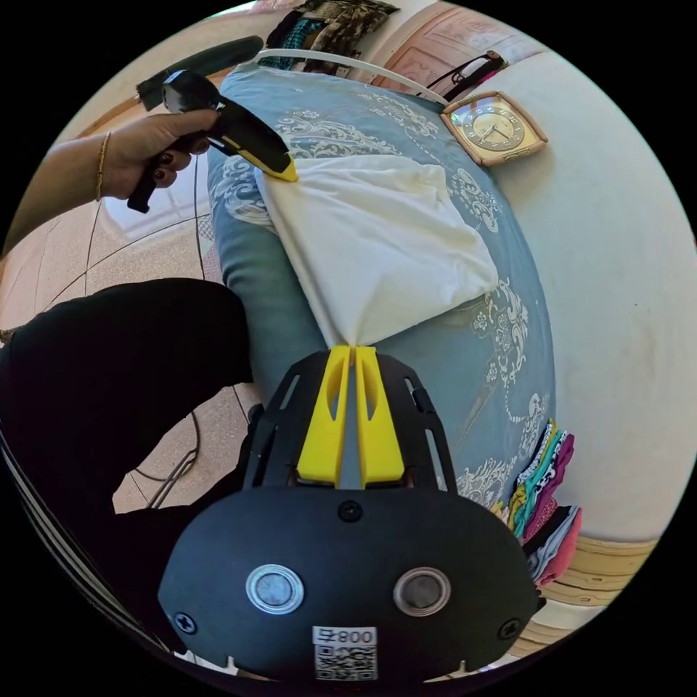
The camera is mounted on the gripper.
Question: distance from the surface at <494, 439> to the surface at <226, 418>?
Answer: Straight line: 93.1 cm.

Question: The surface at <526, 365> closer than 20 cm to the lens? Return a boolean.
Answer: false

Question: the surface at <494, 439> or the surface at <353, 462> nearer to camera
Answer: Looks like the surface at <353, 462>.

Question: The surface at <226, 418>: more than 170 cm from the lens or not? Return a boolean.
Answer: false

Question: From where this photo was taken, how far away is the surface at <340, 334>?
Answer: The camera is 24.6 cm from the surface at <340, 334>.

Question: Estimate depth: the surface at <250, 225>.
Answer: Depth: 22.0 cm.

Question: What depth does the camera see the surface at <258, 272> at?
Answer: 22.3 cm from the camera.

